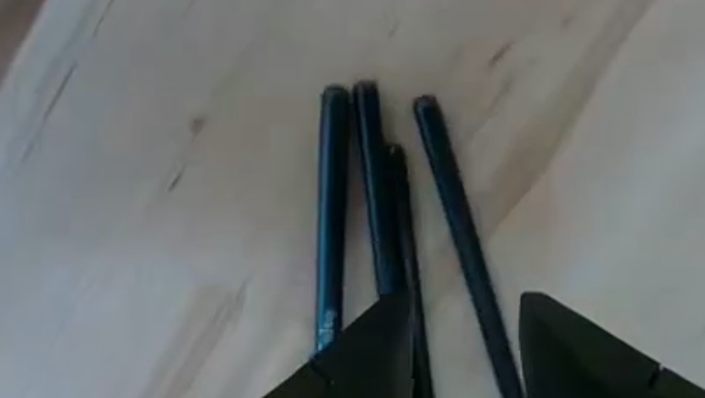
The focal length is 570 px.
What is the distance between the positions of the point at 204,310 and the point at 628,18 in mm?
110

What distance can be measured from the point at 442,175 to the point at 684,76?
0.062 metres

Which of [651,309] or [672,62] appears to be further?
[651,309]

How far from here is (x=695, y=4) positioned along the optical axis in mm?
119

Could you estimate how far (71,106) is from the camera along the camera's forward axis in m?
0.105

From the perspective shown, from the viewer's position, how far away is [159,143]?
0.360 feet

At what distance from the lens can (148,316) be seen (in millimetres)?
121

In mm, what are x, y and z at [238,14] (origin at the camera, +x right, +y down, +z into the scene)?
(-20, -32, 104)

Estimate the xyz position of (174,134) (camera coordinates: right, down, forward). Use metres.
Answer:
(-0.032, -0.012, 0.110)

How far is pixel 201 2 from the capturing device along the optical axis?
0.337 ft

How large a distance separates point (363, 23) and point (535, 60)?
37 mm

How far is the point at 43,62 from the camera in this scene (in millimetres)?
102

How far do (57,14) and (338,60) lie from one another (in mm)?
47

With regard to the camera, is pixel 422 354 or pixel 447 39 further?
pixel 422 354

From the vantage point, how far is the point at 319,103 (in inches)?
4.42

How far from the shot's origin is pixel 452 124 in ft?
0.390

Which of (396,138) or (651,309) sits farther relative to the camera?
(651,309)
